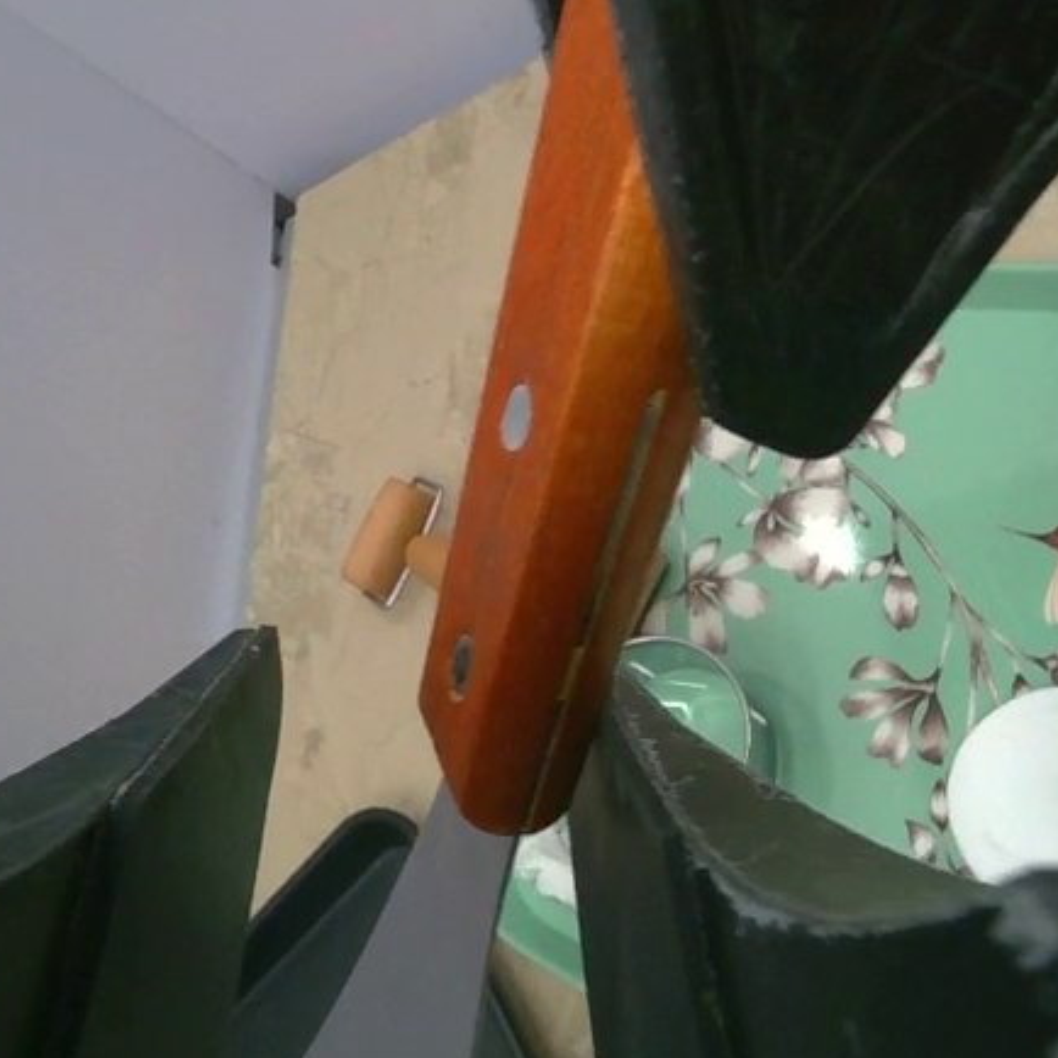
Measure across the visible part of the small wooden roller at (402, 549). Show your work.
True span ~ 6.9 cm
Edges: (378, 602), (434, 482)
Apparent span = sqrt((434 - 378)**2 + (602 - 482)**2) = 132 px
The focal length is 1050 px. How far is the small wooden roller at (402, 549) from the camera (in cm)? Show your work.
Depth = focal length * true span / apparent span = 1050 * 6.9 / 132 = 54.9 cm
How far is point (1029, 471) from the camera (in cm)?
36.9
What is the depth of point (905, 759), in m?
0.36
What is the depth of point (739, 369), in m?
0.08
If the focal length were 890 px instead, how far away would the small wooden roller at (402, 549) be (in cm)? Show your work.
Depth = focal length * true span / apparent span = 890 * 6.9 / 132 = 46.5 cm
